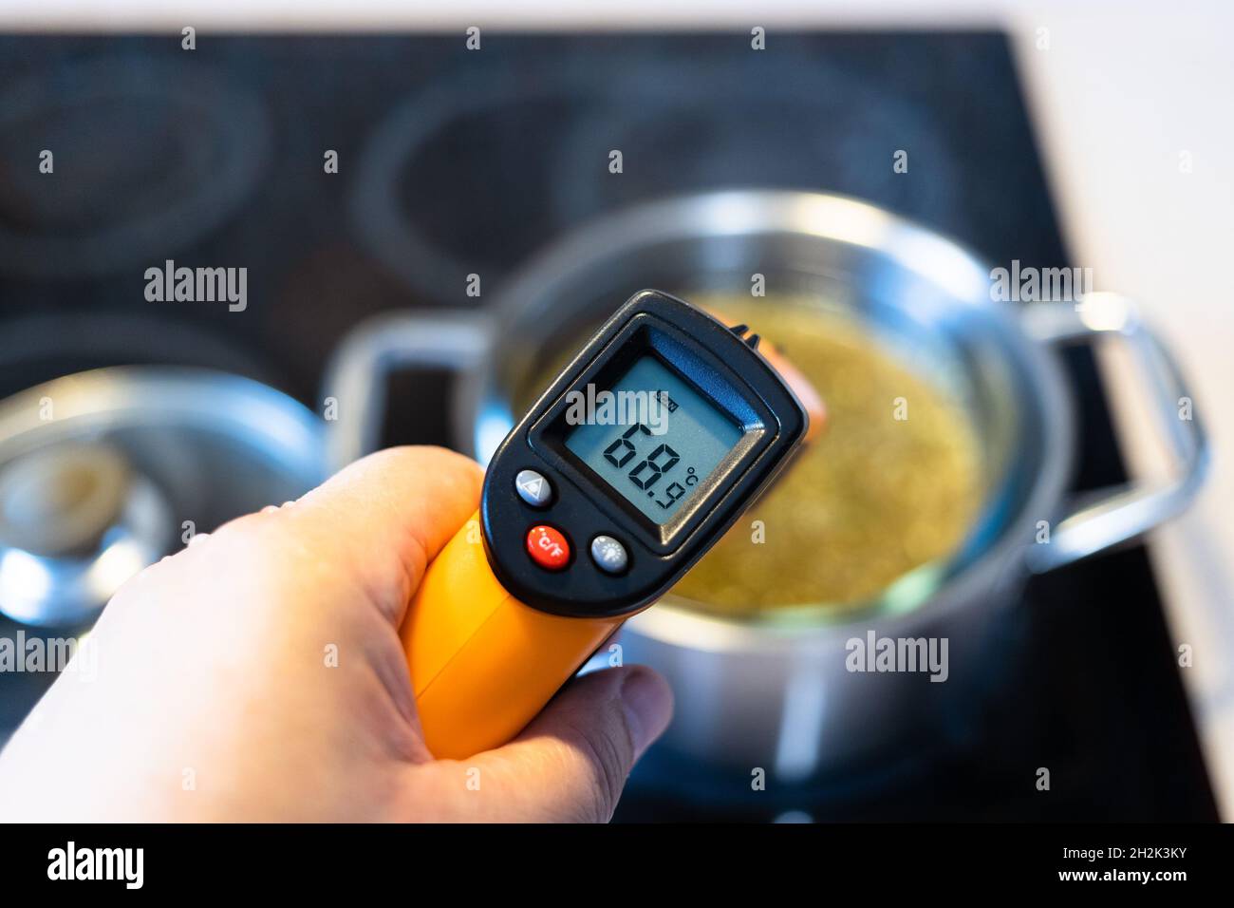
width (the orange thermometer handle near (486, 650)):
2 inches
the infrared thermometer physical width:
2 inches
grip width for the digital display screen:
1 inch
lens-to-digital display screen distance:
15 inches
